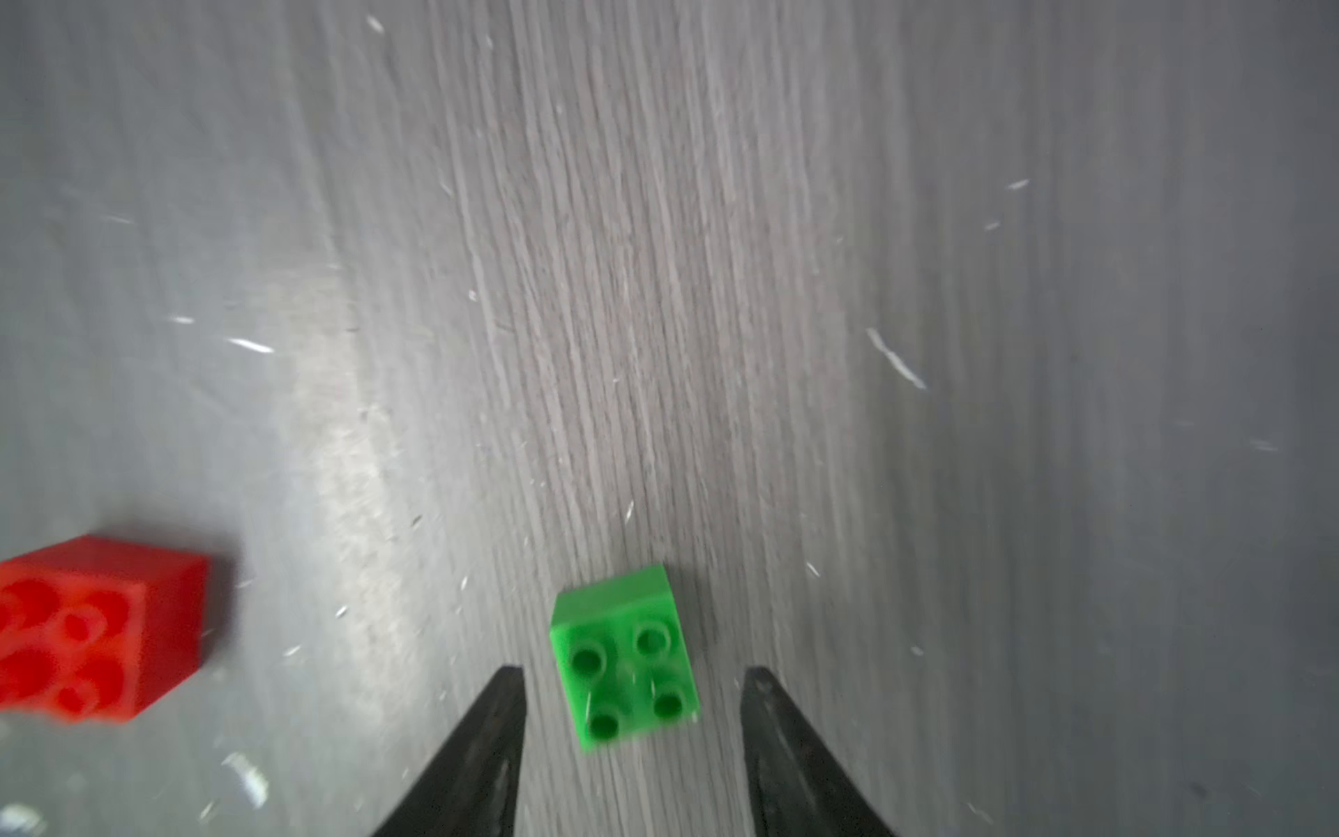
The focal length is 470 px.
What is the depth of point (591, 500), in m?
0.130
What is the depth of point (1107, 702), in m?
0.149
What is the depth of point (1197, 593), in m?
0.148
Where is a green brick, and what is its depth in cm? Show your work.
Pixel: (616, 632)
Endpoints: (560, 675), (682, 640)
Span in the image = sqrt((682 - 560)**2 + (675 - 640)**2) = 127 px
Physical span ~ 3.0 cm
Depth = focal length * physical span / span in the image = 470 * 3.0 / 127 = 11.1 cm
